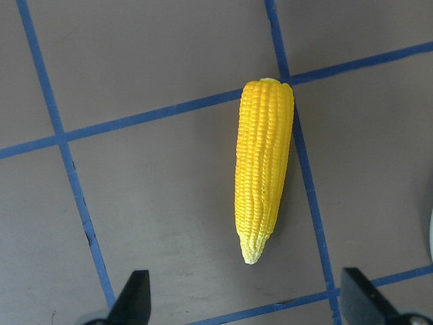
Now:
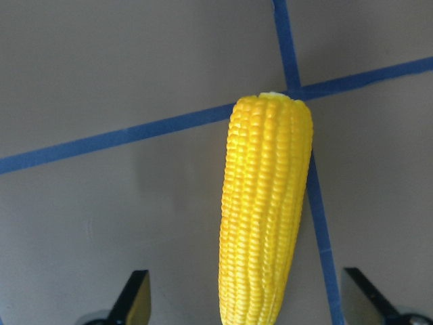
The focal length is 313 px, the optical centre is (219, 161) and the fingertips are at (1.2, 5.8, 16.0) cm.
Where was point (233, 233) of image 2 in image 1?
[243, 167]
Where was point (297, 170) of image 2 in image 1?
[282, 125]
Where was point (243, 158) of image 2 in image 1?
[248, 118]
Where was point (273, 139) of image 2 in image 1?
[266, 105]
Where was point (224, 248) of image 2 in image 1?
[237, 179]
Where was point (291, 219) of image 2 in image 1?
[279, 157]
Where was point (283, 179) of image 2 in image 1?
[273, 130]
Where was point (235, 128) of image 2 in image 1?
[244, 101]
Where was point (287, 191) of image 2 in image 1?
[276, 138]
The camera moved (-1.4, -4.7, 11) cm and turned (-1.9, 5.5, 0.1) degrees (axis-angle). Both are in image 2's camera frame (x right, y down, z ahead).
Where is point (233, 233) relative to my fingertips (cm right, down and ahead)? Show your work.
Same point in image 1: (243, 167)
Lens distortion: small
Without the rotation = (243, 167) rotated by (1.9, -5.5, -0.1) degrees = (213, 157)
Disparity in y = 157 - 233 = -76 px
Pixels from centre = 157 - 161 = -4 px
Depth = (focal length * move down - pixels from centre * move ahead) / disparity = (313 * (-4.7) - (-4) * 11) / (-76) = (-1471.1 - (-44)) / (-76) = -1427.1 / (-76) = 18.8 cm
Right of the camera = (x - centre x) * depth / focal length = (233 - 219) * 18.8 / 313 = 0.8 cm
Down from the camera = (y - centre y) * depth / focal length = (233 - 161) * 18.8 / 313 = 4.3 cm
From the fingertips = (right, down, depth) - fingertips = (0.8, 4.3, 18.8) - (1.2, 5.8, 16.0) = (-0.4, -1.5, 2.8) cm
Between the fingers? no
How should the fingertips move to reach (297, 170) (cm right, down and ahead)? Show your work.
Same point in image 1: (282, 125)
Lens distortion: small
Without the rotation = (282, 125) rotated by (1.9, -5.5, -0.1) degrees = (251, 115)
Disparity in y = 115 - 170 = -55 px
Pixels from centre = 115 - 161 = -46 px
Depth = (focal length * move down - pixels from centre * move ahead) / disparity = (313 * (-4.7) - (-46) * 11) / (-55) = (-1471.1 - (-506)) / (-55) = -965.1 / (-55) = 17.5 cm
Right of the camera = (x - centre x) * depth / focal length = (297 - 219) * 17.5 / 313 = 4.4 cm
Down from the camera = (y - centre y) * depth / focal length = (170 - 161) * 17.5 / 313 = 0.5 cm
From the fingertips = (right, down, depth) - fingertips = (4.4, 0.5, 17.5) - (1.2, 5.8, 16.0) = (3.2, -5.3, 1.5) cm
Between the fingers? no
